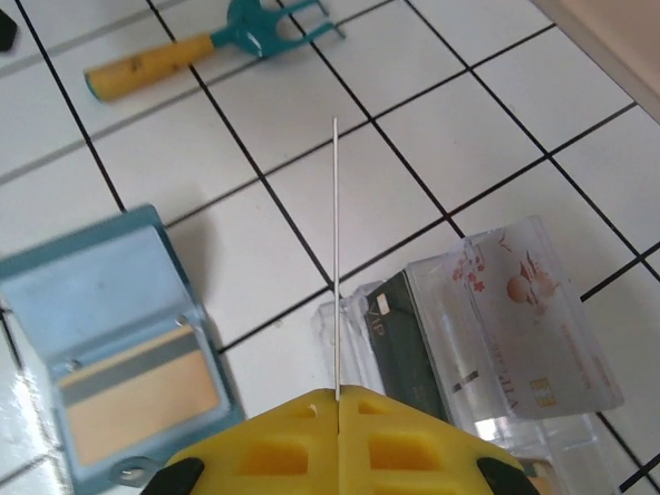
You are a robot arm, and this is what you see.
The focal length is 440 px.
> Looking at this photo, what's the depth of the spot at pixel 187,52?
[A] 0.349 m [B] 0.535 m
[A] 0.349 m
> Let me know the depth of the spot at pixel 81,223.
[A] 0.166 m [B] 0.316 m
[B] 0.316 m
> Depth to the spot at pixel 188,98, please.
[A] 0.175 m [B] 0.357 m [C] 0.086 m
[B] 0.357 m
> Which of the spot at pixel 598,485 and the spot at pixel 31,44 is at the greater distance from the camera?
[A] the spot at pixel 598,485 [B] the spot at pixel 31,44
[B] the spot at pixel 31,44
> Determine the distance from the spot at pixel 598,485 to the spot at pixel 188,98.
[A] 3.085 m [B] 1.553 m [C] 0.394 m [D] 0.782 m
[C] 0.394 m
